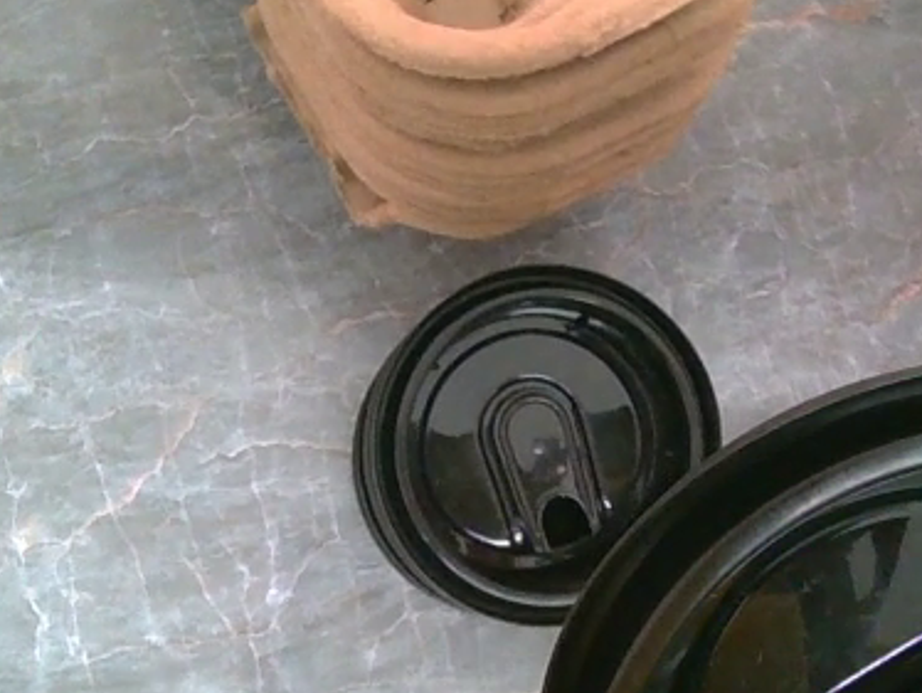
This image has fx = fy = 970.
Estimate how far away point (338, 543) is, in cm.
28.6
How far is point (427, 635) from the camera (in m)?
0.289
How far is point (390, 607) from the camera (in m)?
0.288
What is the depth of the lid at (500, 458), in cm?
24.4
